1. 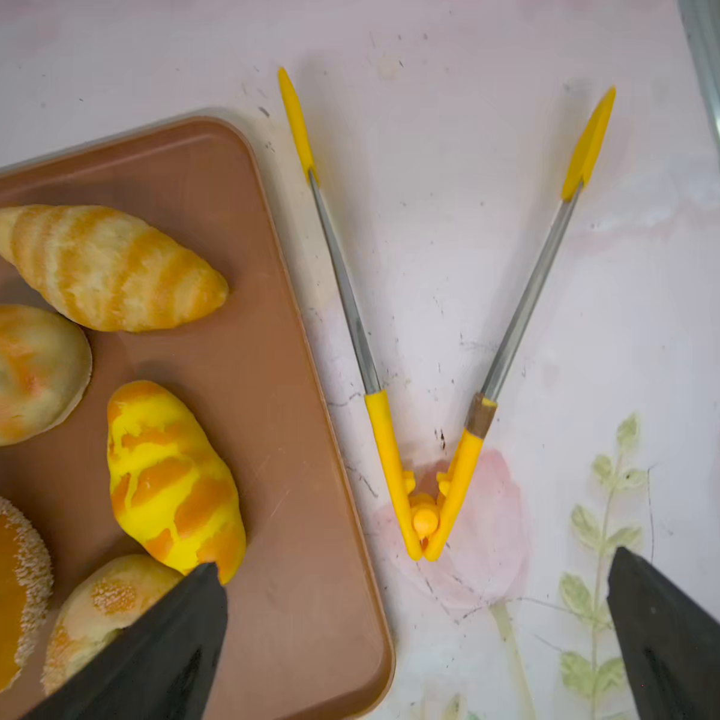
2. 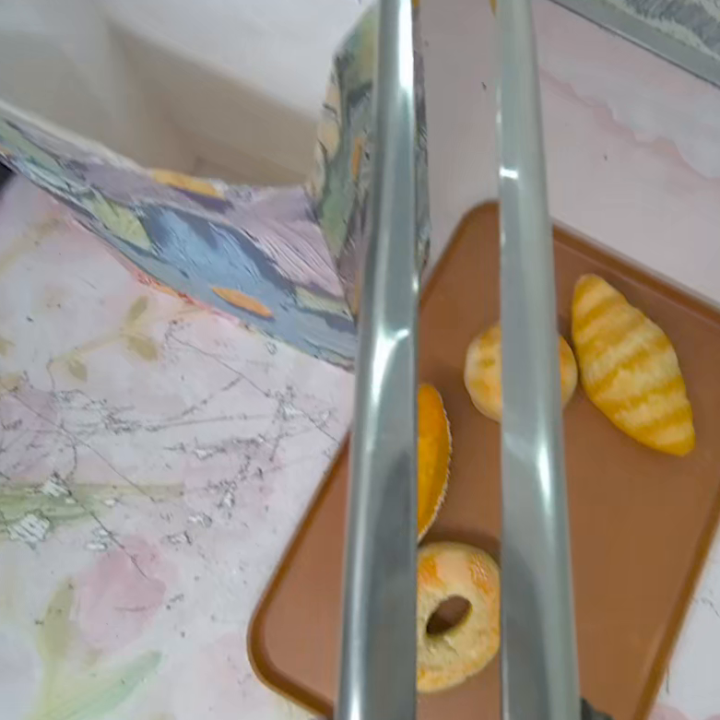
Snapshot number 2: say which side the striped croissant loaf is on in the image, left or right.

right

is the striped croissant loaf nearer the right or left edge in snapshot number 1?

left

